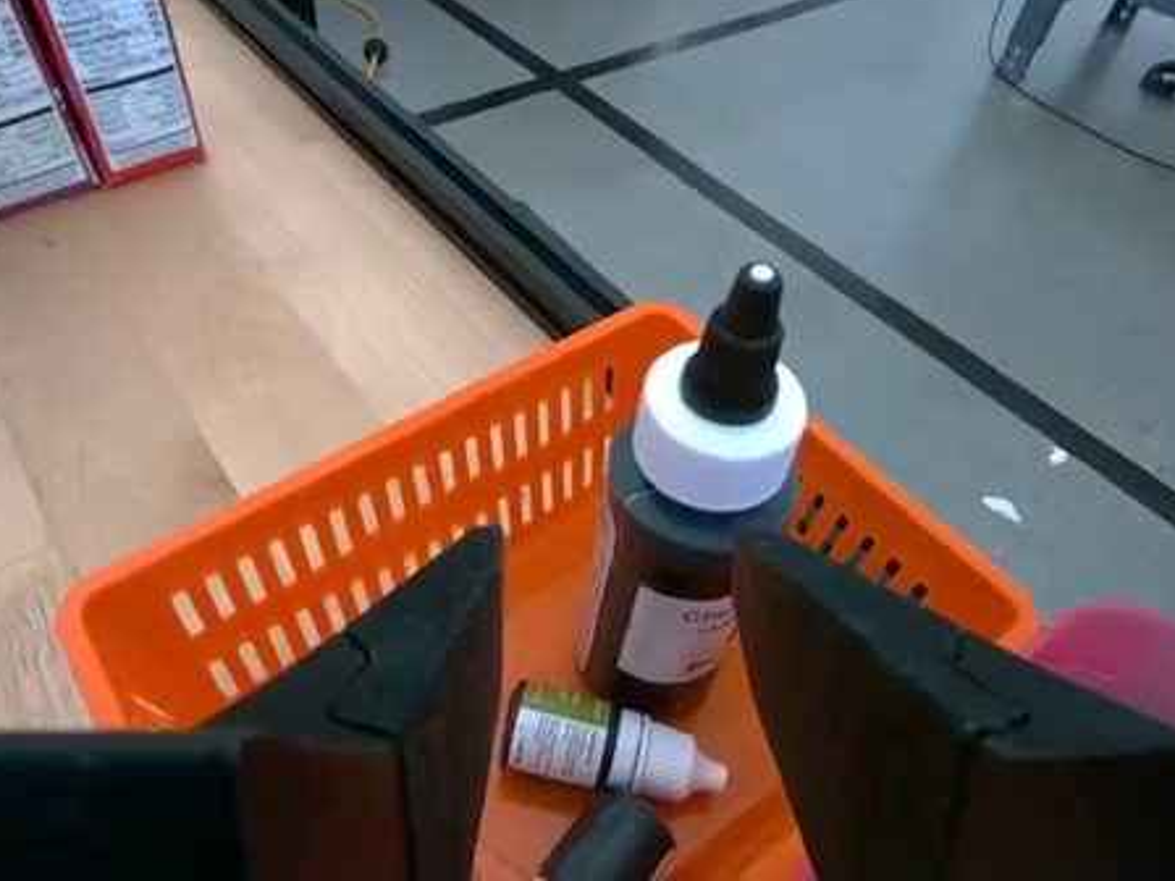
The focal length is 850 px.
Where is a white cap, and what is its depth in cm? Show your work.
Location: (719, 465)
Edges: (638, 410), (795, 452)
Apparent span = sqrt((795 - 638)^2 + (452 - 410)^2) = 163 px
Actual span ≈ 2.6 cm
Distance = focal length * actual span / apparent span = 850 * 2.6 / 163 = 13.6 cm
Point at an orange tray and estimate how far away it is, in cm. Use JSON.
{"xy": [205, 614], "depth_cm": 17.2}
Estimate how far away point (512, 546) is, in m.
0.228
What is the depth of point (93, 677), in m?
0.144
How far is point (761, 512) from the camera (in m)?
0.143
